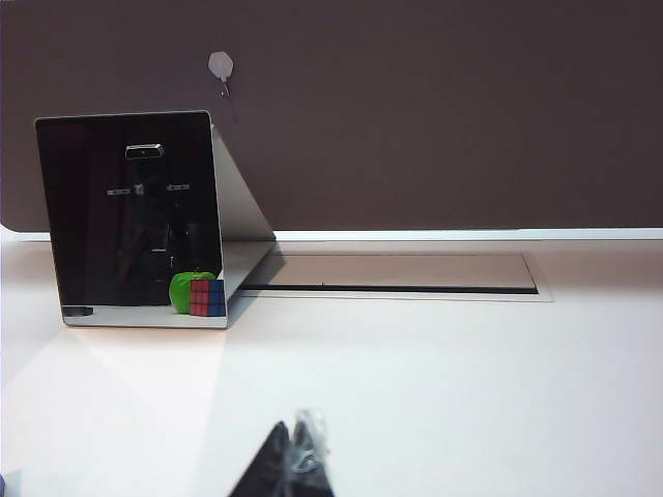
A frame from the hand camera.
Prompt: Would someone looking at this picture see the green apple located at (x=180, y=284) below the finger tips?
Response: No.

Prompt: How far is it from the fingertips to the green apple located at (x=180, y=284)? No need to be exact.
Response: Approx. 45 cm.

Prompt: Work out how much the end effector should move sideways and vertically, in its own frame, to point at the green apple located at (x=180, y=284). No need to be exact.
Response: Left by 17 cm / down by 22 cm.

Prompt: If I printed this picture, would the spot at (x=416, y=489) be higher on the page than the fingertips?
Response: No.

